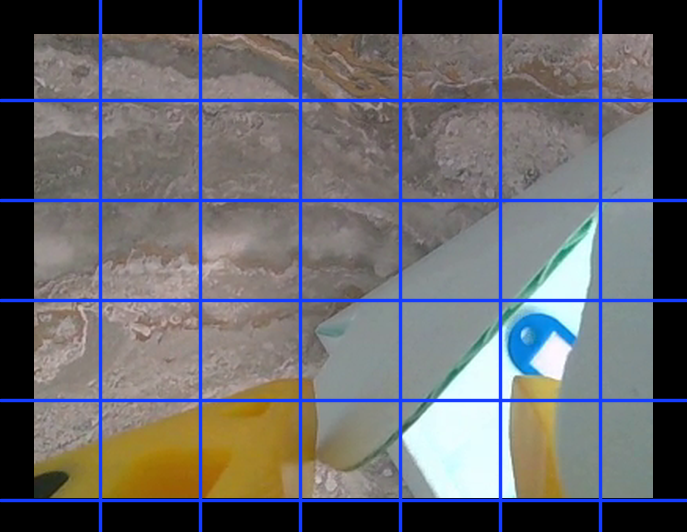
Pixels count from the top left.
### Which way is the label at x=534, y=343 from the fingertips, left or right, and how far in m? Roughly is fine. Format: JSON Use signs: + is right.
{"right_m": 0.04}

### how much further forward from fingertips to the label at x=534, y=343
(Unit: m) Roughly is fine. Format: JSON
{"estimate_m": 0.10}

